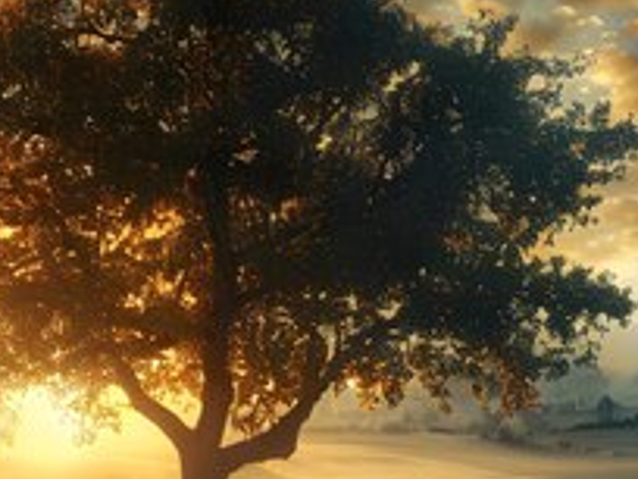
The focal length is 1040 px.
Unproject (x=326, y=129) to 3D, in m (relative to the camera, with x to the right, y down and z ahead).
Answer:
(0.12, -2.28, 22.02)

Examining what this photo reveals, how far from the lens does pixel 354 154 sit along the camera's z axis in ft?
70.0

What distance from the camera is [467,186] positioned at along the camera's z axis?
69.2 ft

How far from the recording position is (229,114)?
1923 centimetres

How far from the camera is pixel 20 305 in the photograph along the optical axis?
1978 centimetres

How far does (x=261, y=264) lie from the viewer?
20.3 meters

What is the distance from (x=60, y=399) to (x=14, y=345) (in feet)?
8.13

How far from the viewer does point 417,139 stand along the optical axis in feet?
70.0

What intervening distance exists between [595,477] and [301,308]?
64.1m

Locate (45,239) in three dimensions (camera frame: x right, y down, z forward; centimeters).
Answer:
(-552, -1, 2056)

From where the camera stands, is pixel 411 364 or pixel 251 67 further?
pixel 411 364

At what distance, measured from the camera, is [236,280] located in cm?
2142

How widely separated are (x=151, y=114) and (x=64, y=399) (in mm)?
7073

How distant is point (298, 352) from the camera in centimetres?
2307

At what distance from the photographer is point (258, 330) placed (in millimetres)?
23097

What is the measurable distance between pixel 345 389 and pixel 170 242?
17.5 ft

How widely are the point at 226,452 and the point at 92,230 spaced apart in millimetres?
5816

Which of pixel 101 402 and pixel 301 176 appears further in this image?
pixel 101 402

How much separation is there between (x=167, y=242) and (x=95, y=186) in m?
2.87

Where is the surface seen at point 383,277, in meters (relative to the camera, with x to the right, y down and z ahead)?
(1.23, 0.74, 20.52)
